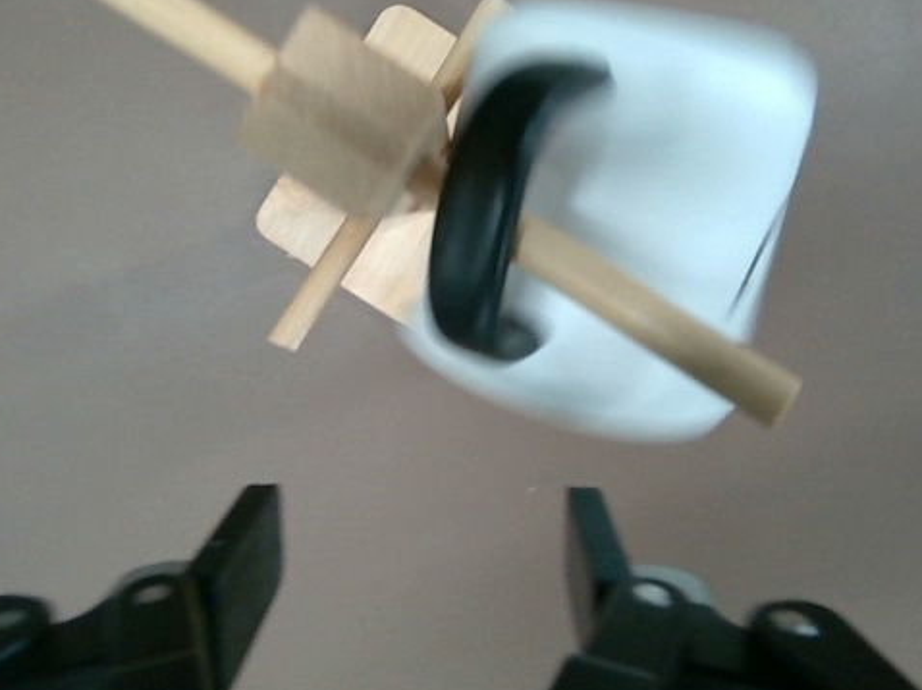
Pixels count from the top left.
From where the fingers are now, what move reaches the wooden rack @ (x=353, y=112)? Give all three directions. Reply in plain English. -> You'd move 0.008 m to the left, 0.090 m up and 0.038 m back.
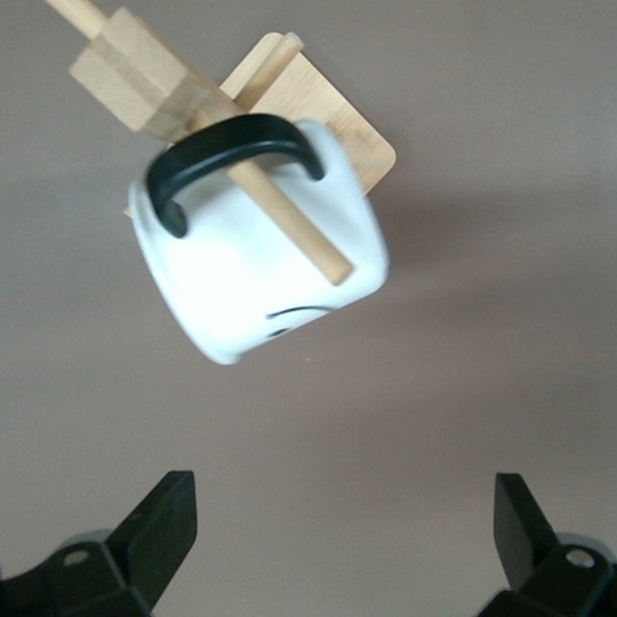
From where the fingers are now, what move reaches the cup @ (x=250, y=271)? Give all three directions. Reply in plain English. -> You'd move 0.041 m to the left, 0.074 m up and 0.046 m forward.
